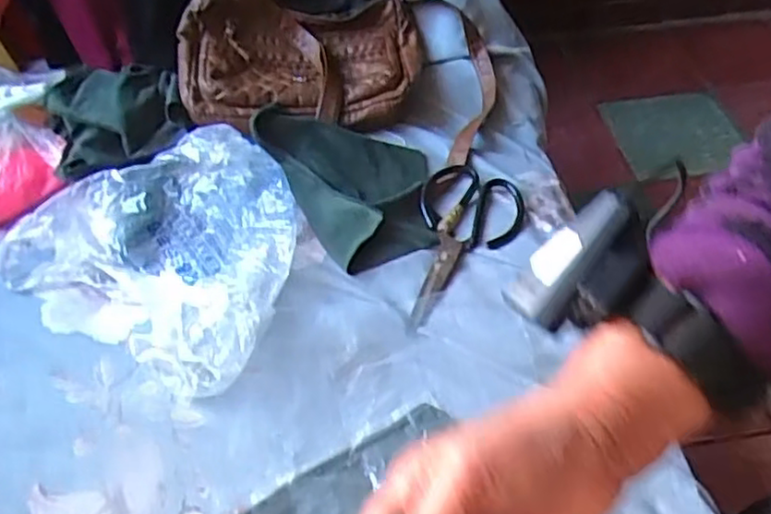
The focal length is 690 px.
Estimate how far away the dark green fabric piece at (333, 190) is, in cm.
75.9
